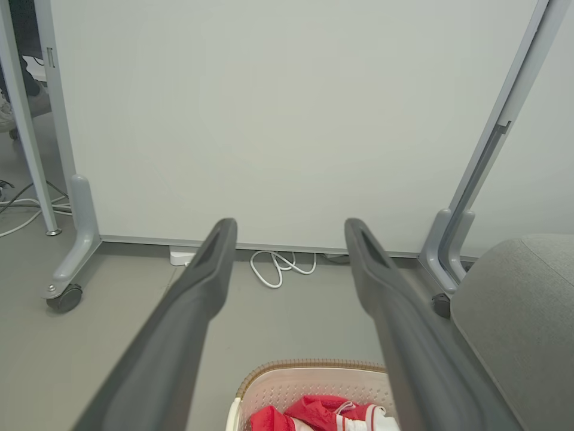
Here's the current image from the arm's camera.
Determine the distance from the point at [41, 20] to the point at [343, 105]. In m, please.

Approximately 0.604 meters

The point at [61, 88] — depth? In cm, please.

Approximately 58.8 centimeters

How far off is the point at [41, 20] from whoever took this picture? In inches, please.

Approximately 20.5 inches

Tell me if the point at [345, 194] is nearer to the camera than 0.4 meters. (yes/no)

No

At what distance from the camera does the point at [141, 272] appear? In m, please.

Approximately 0.784 meters

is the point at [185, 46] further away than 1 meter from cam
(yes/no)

No

